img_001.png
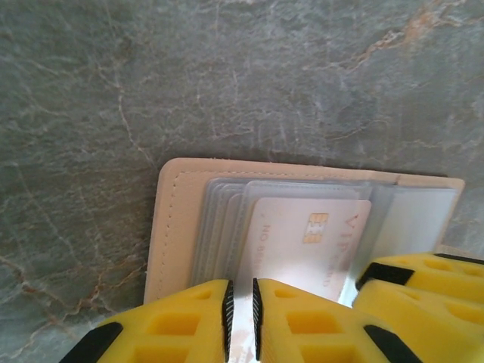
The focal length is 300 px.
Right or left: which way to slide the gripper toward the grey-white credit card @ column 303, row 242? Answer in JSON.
{"value": "right"}
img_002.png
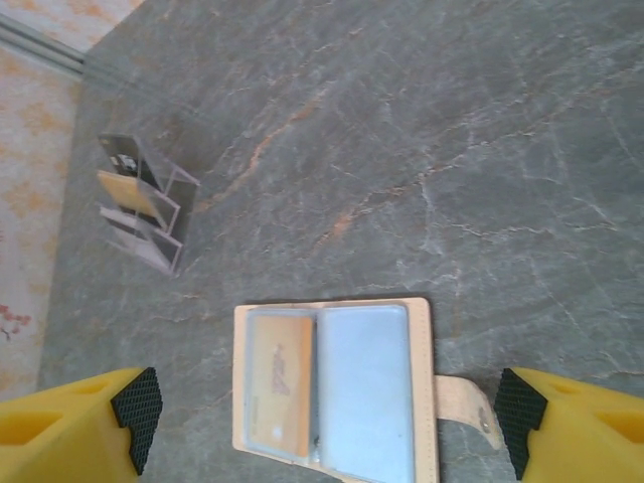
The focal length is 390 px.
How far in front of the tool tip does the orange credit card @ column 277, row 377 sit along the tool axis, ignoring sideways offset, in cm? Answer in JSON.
{"value_cm": 12.9}
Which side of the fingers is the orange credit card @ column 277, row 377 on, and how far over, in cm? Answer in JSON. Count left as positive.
{"left_cm": 3.3}
